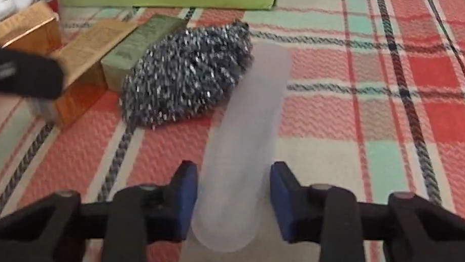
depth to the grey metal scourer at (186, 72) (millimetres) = 190
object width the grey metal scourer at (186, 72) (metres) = 0.046
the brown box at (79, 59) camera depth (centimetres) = 20.8
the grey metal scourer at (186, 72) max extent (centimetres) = 7.1
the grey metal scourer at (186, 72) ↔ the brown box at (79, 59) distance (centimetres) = 6.9
